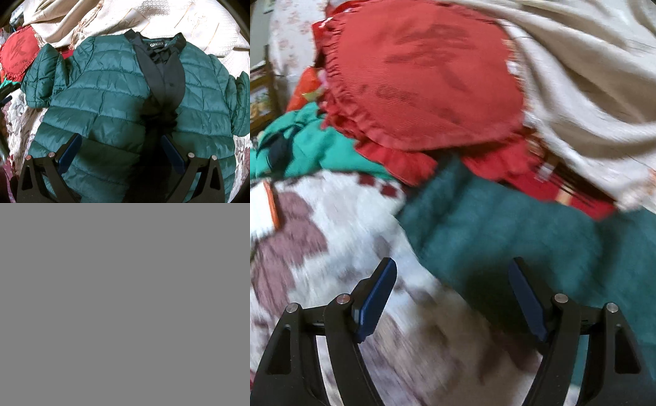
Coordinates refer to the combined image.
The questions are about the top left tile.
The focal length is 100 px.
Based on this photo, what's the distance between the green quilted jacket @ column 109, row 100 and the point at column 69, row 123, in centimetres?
8.2 centimetres.
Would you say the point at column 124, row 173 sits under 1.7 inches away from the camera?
No.
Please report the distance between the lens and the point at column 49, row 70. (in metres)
0.169 metres.
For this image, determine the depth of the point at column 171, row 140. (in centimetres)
8.6 centimetres.
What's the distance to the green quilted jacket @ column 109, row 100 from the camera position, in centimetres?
16.9 centimetres.
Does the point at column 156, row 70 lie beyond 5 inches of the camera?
Yes.
